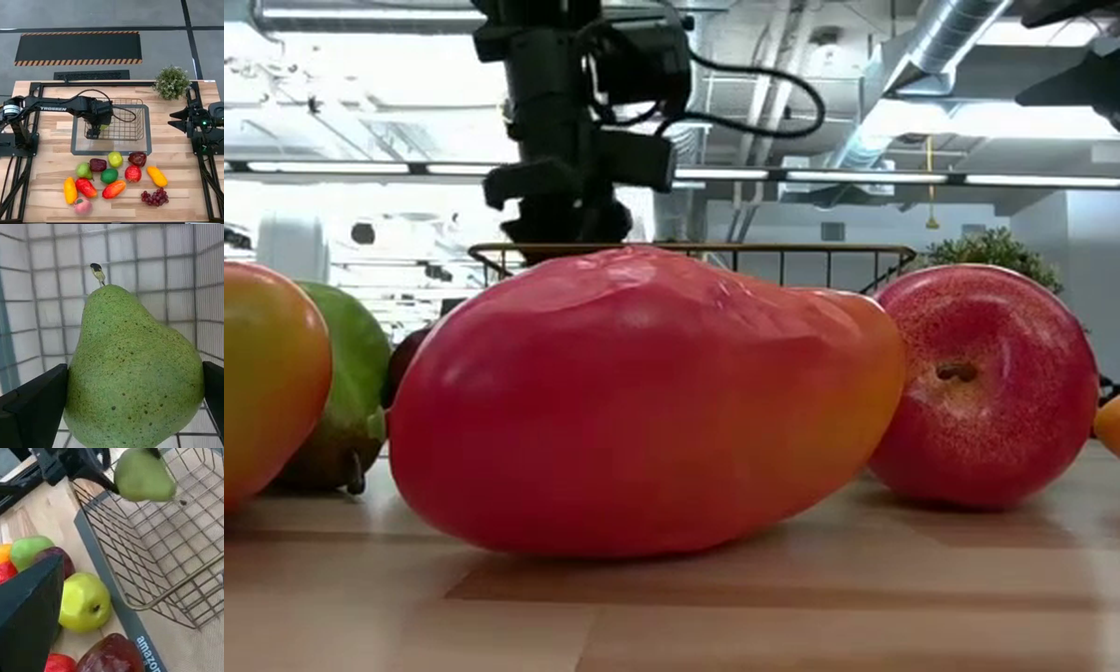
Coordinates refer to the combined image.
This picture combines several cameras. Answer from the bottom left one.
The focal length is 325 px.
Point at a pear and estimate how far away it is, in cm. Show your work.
Position in the image: (143, 476)
Edge pixels: (130, 448), (152, 501)
Apparent span = sqrt((152 - 130)^2 + (501 - 448)^2) = 57 px
Actual span ≈ 7.9 cm
Depth = focal length * actual span / apparent span = 325 * 7.9 / 57 = 45.0 cm
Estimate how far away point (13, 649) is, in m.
0.066
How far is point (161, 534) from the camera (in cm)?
48.1
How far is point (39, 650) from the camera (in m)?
0.082
